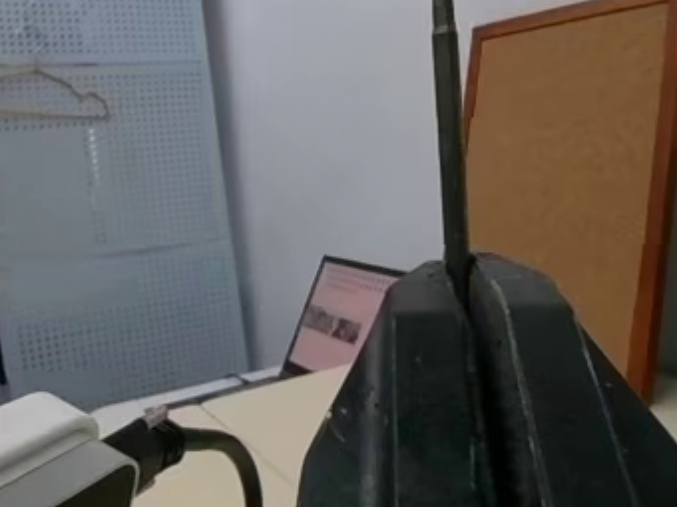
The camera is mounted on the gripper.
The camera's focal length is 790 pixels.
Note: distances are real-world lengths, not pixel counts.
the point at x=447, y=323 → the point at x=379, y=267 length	1151 mm
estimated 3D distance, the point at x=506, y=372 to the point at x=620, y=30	738 mm
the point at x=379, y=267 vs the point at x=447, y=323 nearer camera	the point at x=447, y=323
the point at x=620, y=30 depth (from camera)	727 mm
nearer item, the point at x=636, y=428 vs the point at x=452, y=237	the point at x=636, y=428
